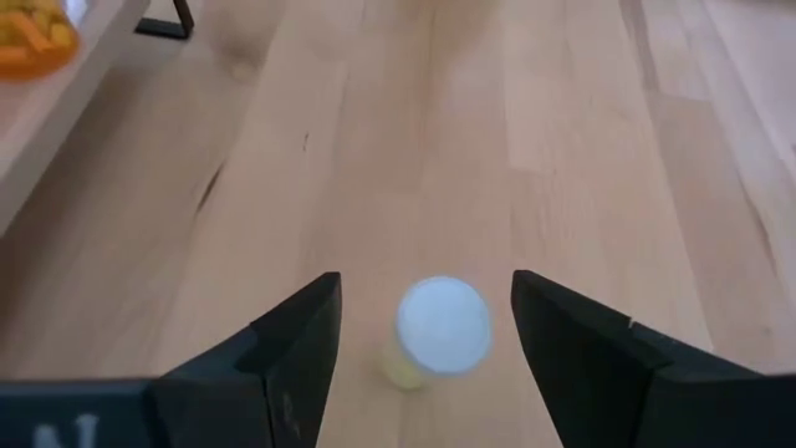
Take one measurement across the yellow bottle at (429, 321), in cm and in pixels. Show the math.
Real size ≈ 2.5 cm
Opposite edges: (418, 283), (446, 376)
Size in the image = √((446 − 418)² + (376 − 283)²) = 97 px
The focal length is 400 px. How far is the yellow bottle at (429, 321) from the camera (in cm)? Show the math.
Distance = focal length × real size ÷ size in the image = 400 × 2.5 ÷ 97 = 10.3 cm
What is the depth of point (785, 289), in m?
0.20
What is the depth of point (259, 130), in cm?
20.6
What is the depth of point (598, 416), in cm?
7.2
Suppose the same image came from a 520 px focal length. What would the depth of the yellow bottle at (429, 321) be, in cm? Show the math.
Distance = focal length × real size ÷ size in the image = 520 × 2.5 ÷ 97 = 13.4 cm
